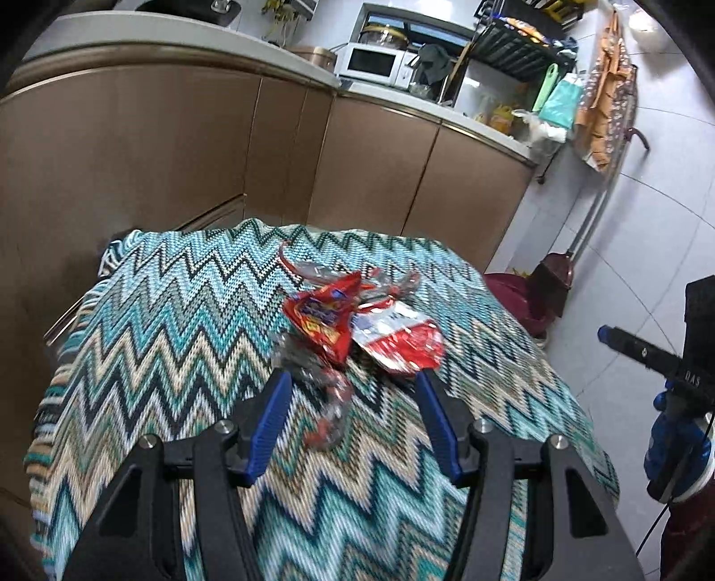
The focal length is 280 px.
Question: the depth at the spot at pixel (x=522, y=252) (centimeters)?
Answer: 96.5 cm

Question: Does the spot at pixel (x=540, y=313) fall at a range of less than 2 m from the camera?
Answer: Yes

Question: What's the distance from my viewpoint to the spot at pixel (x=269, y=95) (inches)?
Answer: 20.0 in

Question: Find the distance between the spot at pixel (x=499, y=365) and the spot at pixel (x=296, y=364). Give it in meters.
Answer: 0.247 m

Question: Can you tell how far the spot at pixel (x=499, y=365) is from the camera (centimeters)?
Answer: 30.4 cm

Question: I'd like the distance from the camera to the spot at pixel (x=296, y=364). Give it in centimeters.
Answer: 22.1 cm

